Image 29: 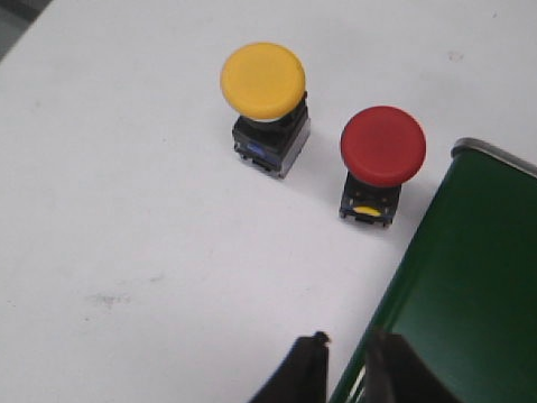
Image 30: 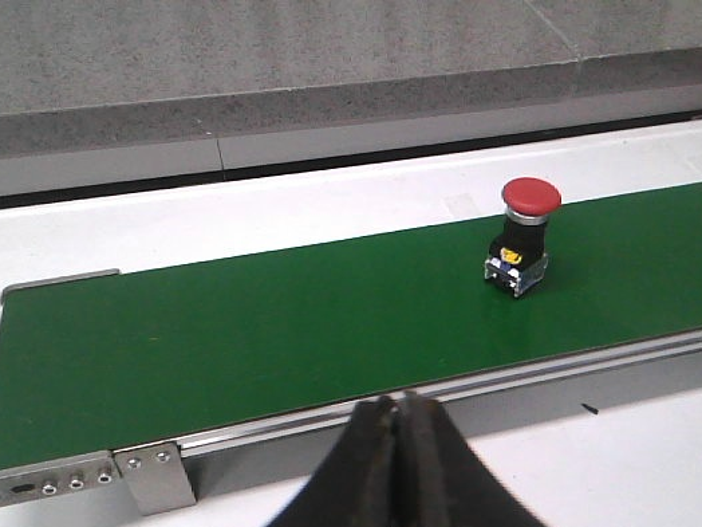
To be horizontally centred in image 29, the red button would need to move left.
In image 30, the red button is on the right.
